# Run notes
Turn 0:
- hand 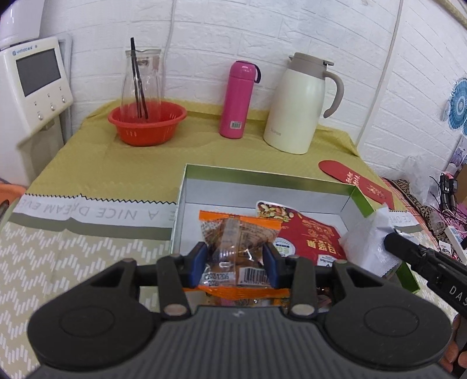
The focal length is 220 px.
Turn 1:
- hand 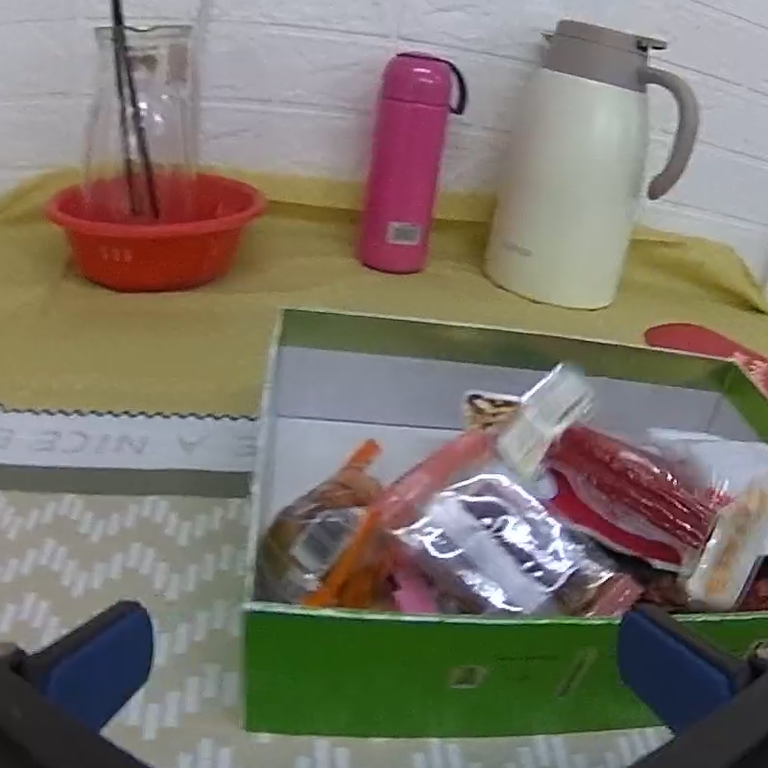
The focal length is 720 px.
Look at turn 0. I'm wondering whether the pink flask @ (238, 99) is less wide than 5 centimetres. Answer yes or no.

No.

